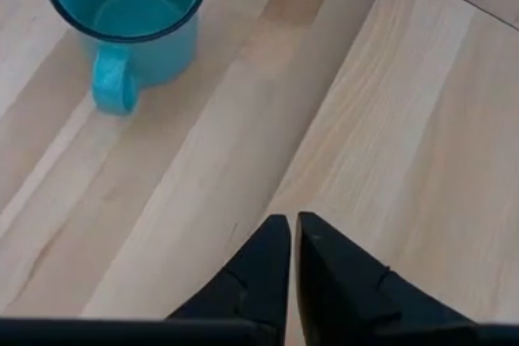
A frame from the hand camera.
Which side edge, right or left, would the handle leave the frame through if it took the longest horizontal path out?
Right
Mirror this picture across its horizontal midline: is the handle now right or left of centre?
Left
